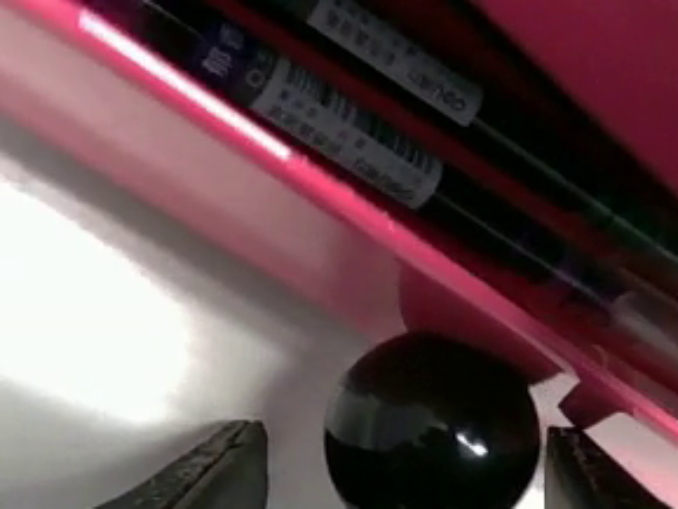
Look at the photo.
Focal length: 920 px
**Question:** Determine the distance from the spot at (510, 193) to the spot at (43, 55). Report lengths in inches. Roughly is fine.
**Answer:** 3 in.

**Question:** Tell me which of the spot at (43, 55) and the spot at (510, 193) sits nearer to the lens.
**Answer:** The spot at (43, 55).

**Question:** Along the viewing direction, how far away is the spot at (421, 423), in inches? Roughly is fine.
**Answer:** 5 in.

**Question:** Compute the depth of the spot at (385, 409) in camera coordinates. Report lengths in inches. Roughly is fine.
**Answer:** 5 in.

**Question:** Could you estimate how far the spot at (536, 435) is from the camera, in inches? Roughly is fine.
**Answer:** 5 in.

**Question:** How far off is the spot at (385, 409) from the spot at (64, 449), in inches? Roughly is fine.
**Answer:** 2 in.

